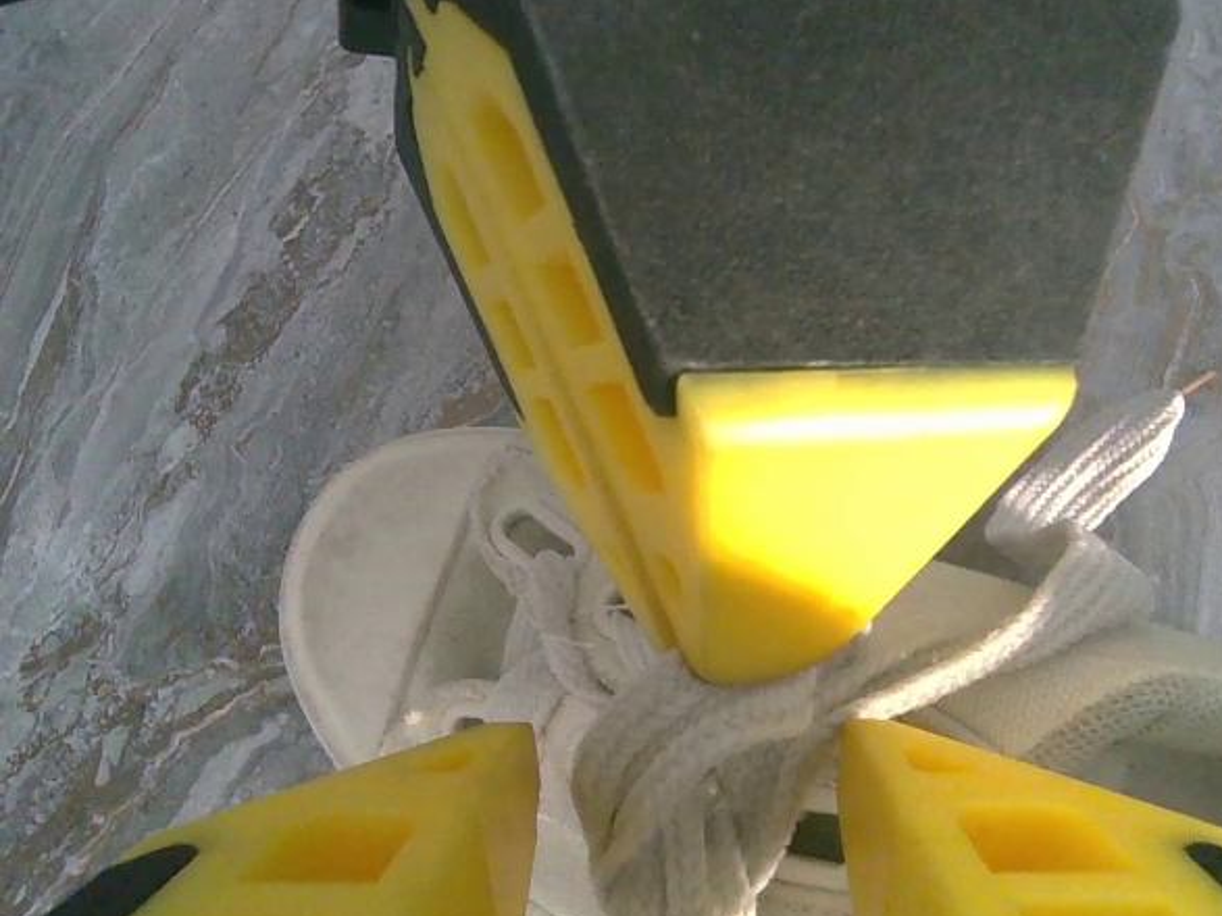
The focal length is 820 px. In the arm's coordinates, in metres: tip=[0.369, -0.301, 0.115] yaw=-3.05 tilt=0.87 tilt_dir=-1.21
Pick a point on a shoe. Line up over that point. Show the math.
Shoe: at (375, 567)
Going straight down, the gripper lands at: (687, 770)
Error right in the picture ≈ -0.079 m
Error up in the picture ≈ 0.040 m
Picture right, in the arm's axes = (cos(yaw), sin(yaw)) = (cos(-3.05), sin(-3.05)) = (-0.996, -0.091)
Picture up, in the arm's axes = (-sin(yaw), cos(yaw)) = (0.091, -0.996)
Move = error right · picture right + error up · picture up = -0.079 · (-0.996, -0.091) + 0.040 · (0.091, -0.996) = (0.082, -0.033) m
Goal = tip + move = (0.369, -0.301) + (0.082, -0.033) = (0.451, -0.334) m
Distance to move = √(0.082² + (-0.033)²) = 0.088 m
Already lined up (within 0.02 m)? 0.088 ≥ 0.02, so no
